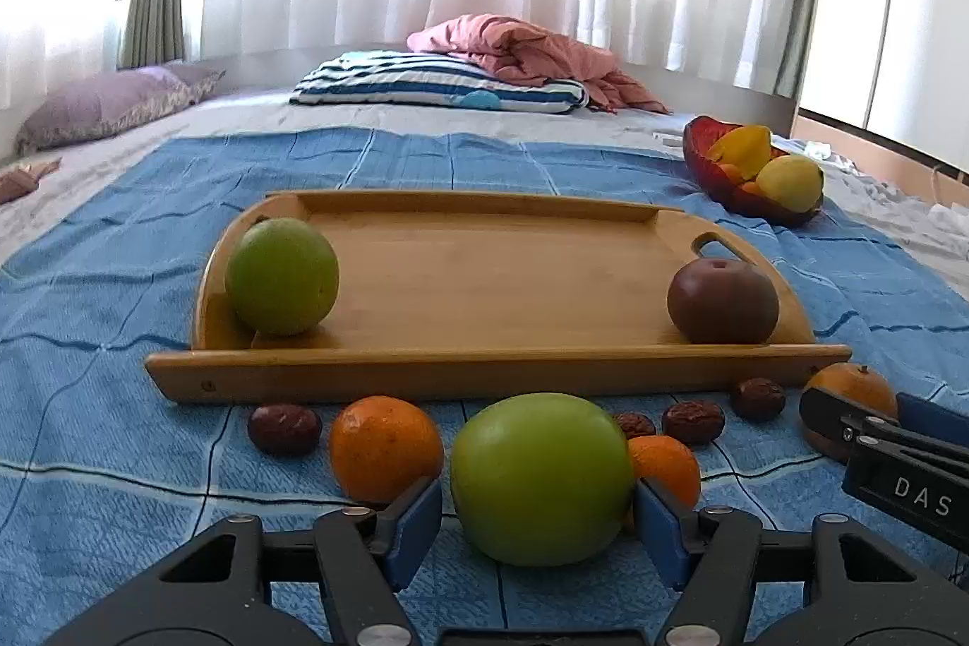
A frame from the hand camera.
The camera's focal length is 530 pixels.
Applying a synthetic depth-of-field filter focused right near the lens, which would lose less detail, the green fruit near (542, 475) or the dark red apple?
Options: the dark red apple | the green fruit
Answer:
the green fruit
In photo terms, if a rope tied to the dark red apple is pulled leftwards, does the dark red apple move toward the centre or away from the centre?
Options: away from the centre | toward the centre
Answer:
toward the centre
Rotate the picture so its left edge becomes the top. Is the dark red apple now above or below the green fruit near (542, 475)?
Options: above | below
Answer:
below
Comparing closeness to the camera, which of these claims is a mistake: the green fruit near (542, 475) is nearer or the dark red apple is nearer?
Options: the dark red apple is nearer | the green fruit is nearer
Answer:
the dark red apple is nearer
